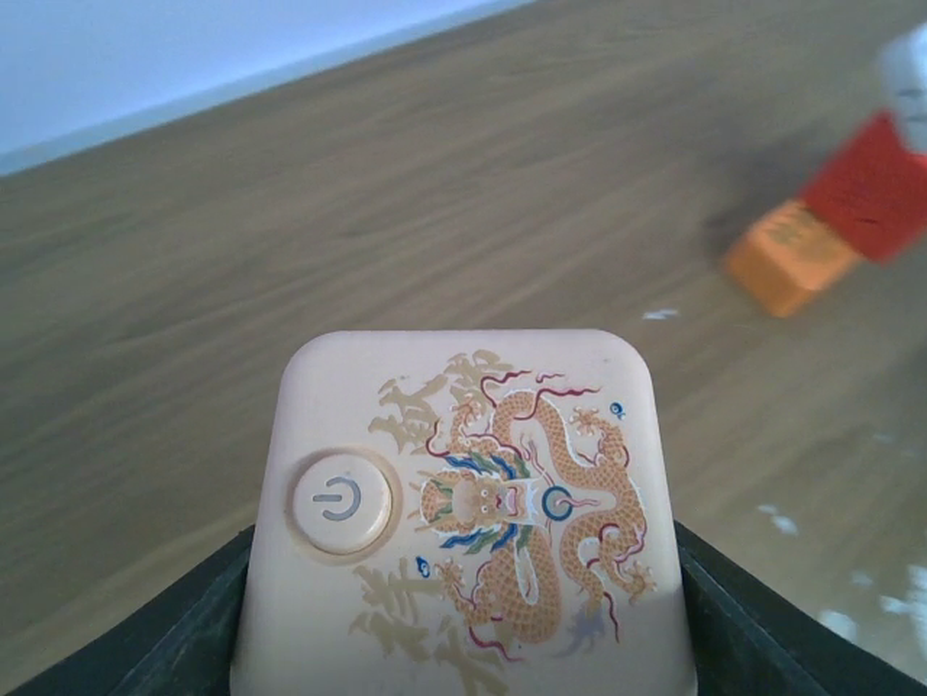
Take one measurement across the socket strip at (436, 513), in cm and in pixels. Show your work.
True size ≈ 5.4 cm
Endpoints: (258, 513), (671, 513)
Apparent size = 671 - 258 = 413 px
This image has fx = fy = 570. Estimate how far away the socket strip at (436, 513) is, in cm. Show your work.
Distance from the camera = focal length · true size / apparent size = 570 · 5.4 / 413 = 7.5 cm
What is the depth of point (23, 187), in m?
0.309
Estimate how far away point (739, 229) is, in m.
0.358
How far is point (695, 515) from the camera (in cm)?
27.2
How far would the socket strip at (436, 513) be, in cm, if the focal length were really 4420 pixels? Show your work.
Distance from the camera = focal length · true size / apparent size = 4420 · 5.4 / 413 = 57.8 cm
